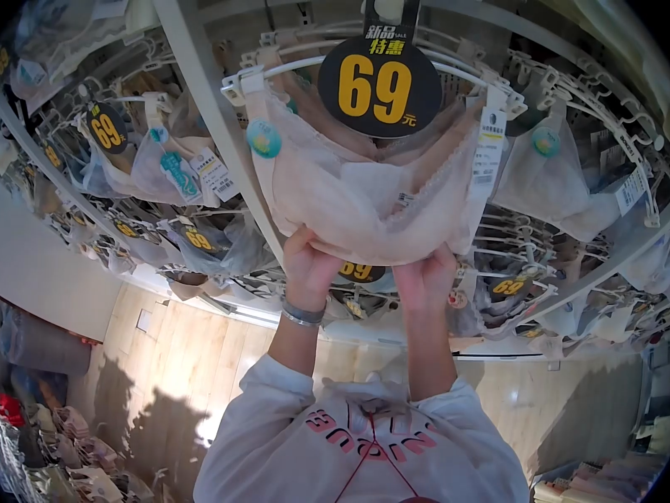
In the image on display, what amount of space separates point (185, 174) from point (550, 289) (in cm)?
71.1

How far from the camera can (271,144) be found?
210 mm

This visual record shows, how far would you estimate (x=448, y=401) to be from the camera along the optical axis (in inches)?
12.88

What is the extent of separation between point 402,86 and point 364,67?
0.03m

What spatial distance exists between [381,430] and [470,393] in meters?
0.17

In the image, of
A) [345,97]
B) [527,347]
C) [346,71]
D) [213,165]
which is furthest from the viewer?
[527,347]

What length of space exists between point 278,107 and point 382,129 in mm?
92

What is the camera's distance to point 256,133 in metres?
0.21

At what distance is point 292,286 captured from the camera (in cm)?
32.4

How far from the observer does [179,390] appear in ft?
4.39

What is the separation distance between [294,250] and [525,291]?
52.4cm

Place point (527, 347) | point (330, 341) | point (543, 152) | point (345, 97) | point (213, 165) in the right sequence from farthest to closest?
point (330, 341) → point (527, 347) → point (213, 165) → point (543, 152) → point (345, 97)

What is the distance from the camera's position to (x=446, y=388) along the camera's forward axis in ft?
1.12

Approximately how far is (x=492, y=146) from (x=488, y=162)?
0.02 metres

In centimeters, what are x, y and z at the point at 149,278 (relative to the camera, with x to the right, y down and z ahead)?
(-140.8, 19.3, 159.0)

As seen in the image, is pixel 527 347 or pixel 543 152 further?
pixel 527 347

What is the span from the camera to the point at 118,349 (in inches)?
57.10

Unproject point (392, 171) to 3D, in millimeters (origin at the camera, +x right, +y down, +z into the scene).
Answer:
(63, -87, 265)

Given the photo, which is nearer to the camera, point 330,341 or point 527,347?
point 527,347

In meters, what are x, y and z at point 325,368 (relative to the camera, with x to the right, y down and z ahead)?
(-0.054, 0.733, 1.500)

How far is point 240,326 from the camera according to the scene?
1.63 m

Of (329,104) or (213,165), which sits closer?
(329,104)

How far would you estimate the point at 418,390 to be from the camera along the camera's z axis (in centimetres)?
35.9
